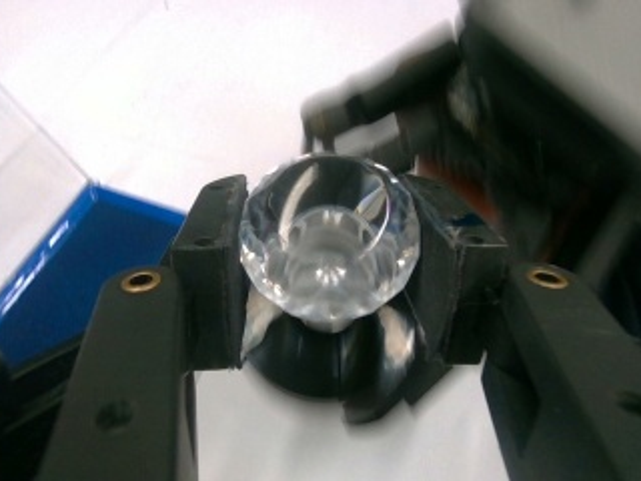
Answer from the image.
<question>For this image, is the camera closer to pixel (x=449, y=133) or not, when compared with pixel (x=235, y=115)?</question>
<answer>Yes.</answer>
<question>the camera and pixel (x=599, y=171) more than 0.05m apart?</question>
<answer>Yes.</answer>
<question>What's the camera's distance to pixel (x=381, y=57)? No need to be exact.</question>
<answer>~0.34m.</answer>
